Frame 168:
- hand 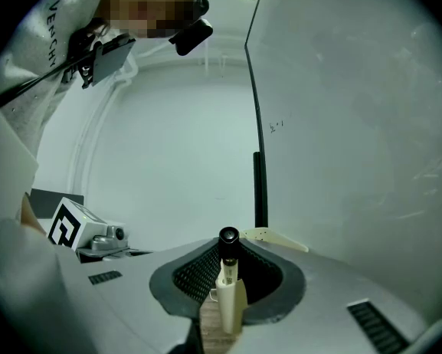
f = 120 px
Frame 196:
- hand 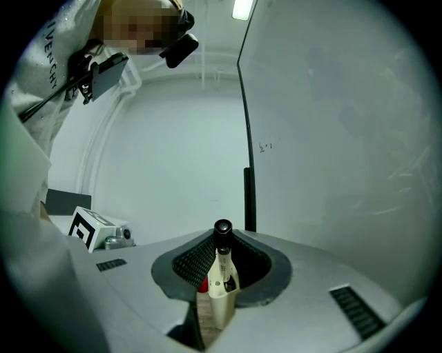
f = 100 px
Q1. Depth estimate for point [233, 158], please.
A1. 1.51 m

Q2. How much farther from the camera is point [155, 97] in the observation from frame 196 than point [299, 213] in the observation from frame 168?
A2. 1.52 m

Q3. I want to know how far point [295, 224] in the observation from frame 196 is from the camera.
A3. 0.11 m

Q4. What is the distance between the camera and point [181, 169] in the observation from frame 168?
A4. 1.40 m

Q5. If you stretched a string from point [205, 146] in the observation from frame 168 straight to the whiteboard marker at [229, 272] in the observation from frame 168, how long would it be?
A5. 1.48 m

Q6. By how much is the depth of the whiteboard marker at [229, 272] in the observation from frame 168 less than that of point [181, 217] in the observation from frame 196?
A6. 1.14 m

